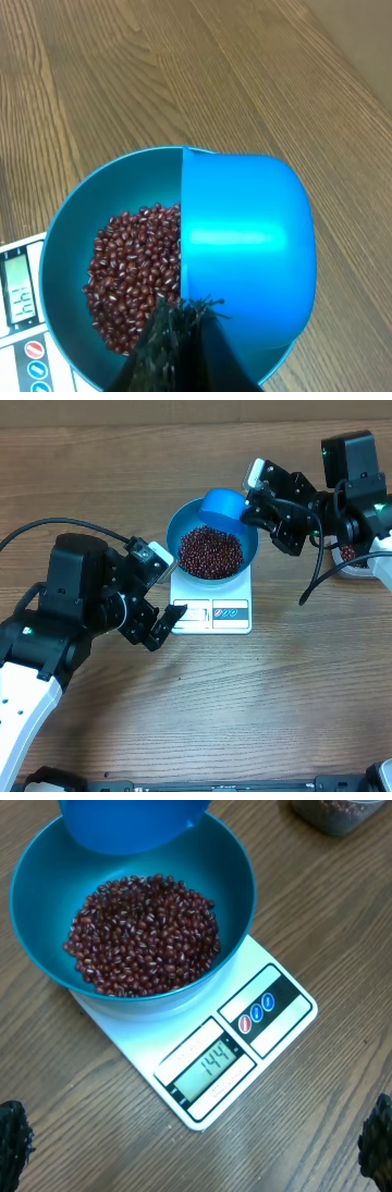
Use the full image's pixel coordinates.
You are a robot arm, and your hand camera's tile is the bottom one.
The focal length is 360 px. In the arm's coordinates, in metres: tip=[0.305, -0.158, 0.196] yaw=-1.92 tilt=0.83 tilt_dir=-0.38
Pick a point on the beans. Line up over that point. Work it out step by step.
Beans: pixel (142, 931)
Going straight down, the gripper lands at: (192, 1130)
Offset right in the image ≈ -0.044 m
Offset up in the image ≈ 0.145 m
Image right, in the arm's axes = (cos(yaw), sin(yaw)) = (cos(-1.92), sin(-1.92)) = (-0.342, -0.940)
Image up, in the arm's axes = (-sin(yaw), cos(yaw)) = (0.940, -0.342)
Move = offset right * image right + offset up * image up = -0.044 * (-0.342, -0.940) + 0.145 * (0.940, -0.342) = (0.151, -0.008) m
New position = tip + move = (0.305, -0.158) + (0.151, -0.008) = (0.456, -0.166) m
Length of the move = sqrt(0.151^2 + (-0.008)^2) = 0.151 m
Lined up already (within 0.02 m)? 0.151 >= 0.02, so no
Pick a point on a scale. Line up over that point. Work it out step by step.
Scale: pixel (272, 1001)
Going straight down, the gripper lands at: (192, 1130)
Offset right in the image ≈ 0.067 m
Offset up in the image ≈ 0.105 m
Image right, in the arm's axes = (cos(yaw), sin(yaw)) = (cos(-1.92), sin(-1.92)) = (-0.342, -0.940)
Image up, in the arm's axes = (-sin(yaw), cos(yaw)) = (0.940, -0.342)
Move = offset right * image right + offset up * image up = 0.067 * (-0.342, -0.940) + 0.105 * (0.940, -0.342) = (0.076, -0.099) m
New position = tip + move = (0.305, -0.158) + (0.076, -0.099) = (0.381, -0.257) m
Length of the move = sqrt(0.076^2 + (-0.099)^2) = 0.125 m
Lined up already (within 0.02 m)? 0.125 >= 0.02, so no
